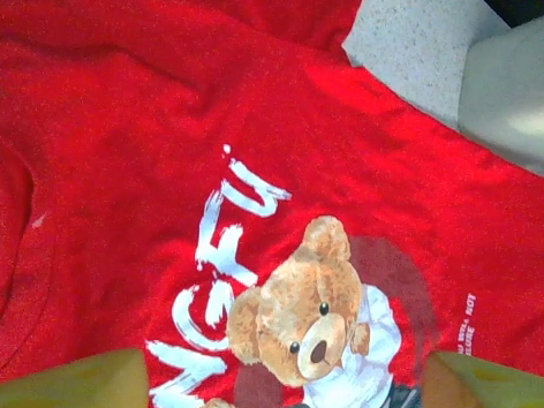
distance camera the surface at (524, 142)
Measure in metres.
0.44 m.
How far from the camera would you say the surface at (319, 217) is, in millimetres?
348 mm.
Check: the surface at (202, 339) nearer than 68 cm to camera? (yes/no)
Yes.
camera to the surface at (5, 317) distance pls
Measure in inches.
9 in.
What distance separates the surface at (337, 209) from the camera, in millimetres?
359 mm.
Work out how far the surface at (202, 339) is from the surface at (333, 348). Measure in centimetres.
12 cm.
